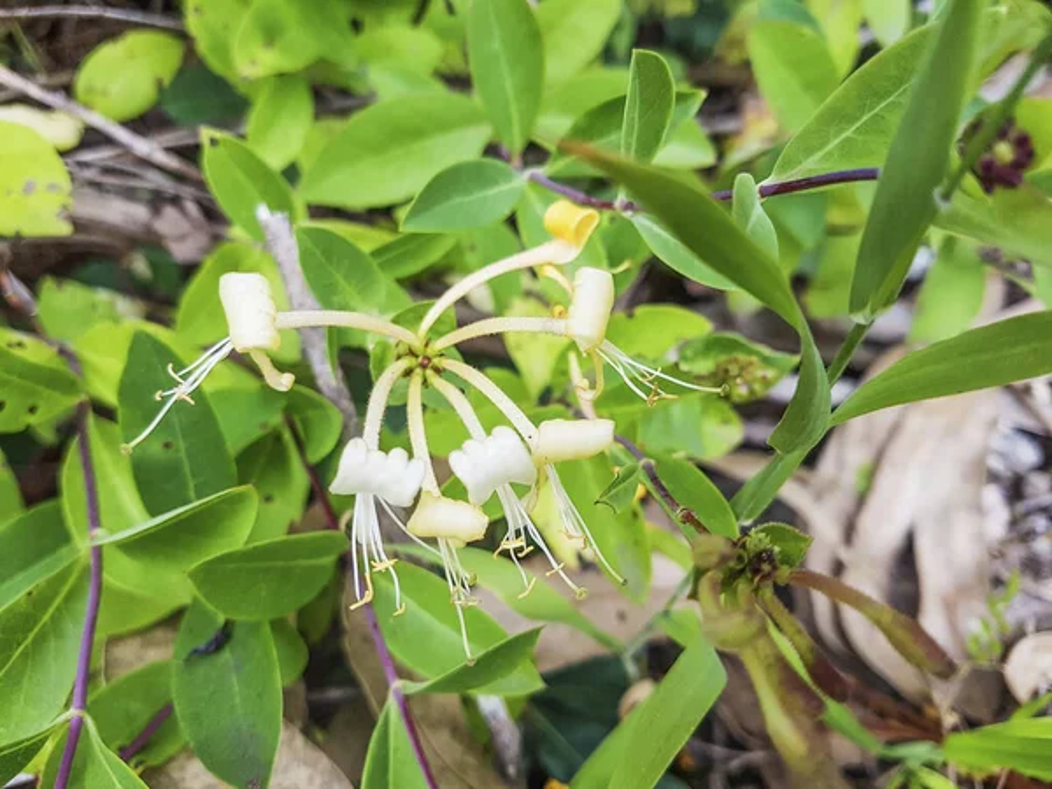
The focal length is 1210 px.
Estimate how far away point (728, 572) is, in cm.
19.3
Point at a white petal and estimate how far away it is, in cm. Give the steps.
Position in the image: (249, 311)
Edges: (235, 272), (262, 348)
Apparent span = sqrt((262 - 235)^2 + (348 - 272)^2) = 81 px
Real span: about 1.1 cm
Depth = focal length * real span / apparent span = 1210 * 1.1 / 81 = 16.4 cm
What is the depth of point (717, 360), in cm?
25.0
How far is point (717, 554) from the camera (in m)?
0.186
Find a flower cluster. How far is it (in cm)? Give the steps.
Position in the image: (481, 454)
Edges: (134, 444), (696, 386)
Apparent span = sqrt((696 - 134)^2 + (444 - 386)^2) = 565 px
Real span: about 8.4 cm
Depth = focal length * real span / apparent span = 1210 * 8.4 / 565 = 18.0 cm
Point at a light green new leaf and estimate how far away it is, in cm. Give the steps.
Position in the image: (740, 272)
Edges: (593, 149), (828, 412)
Apparent span = sqrt((828 - 593)^2 + (412 - 149)^2) = 353 px
Real span: about 4.2 cm
Depth = focal length * real span / apparent span = 1210 * 4.2 / 353 = 14.4 cm
